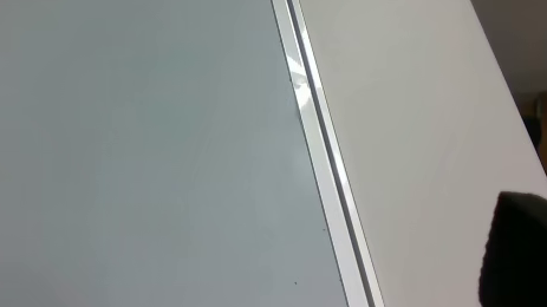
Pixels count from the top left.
How much reach is still needed along the approach axis to get level with the whiteboard at (41, 69) in m? Just the number.
Answer:
0.317
How far should you strafe to line up with the whiteboard at (41, 69) in m? Just the number. Count left as positive.
Answer:
+0.074
